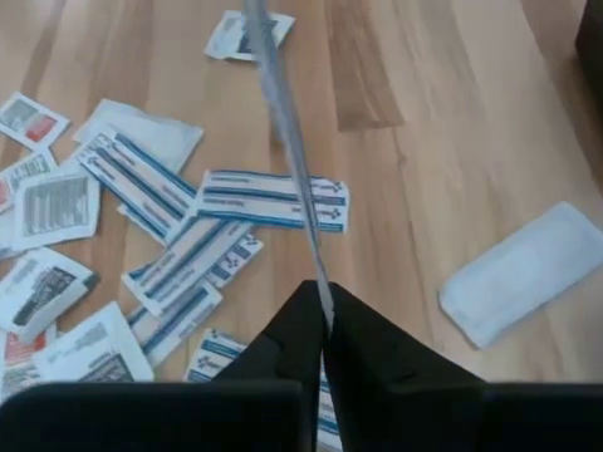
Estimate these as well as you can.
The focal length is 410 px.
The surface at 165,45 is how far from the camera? about 0.303 meters
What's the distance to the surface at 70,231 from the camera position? about 0.240 meters
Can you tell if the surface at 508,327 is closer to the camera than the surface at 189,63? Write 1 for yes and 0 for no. 1
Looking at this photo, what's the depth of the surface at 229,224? about 0.232 meters
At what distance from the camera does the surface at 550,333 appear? about 0.194 meters
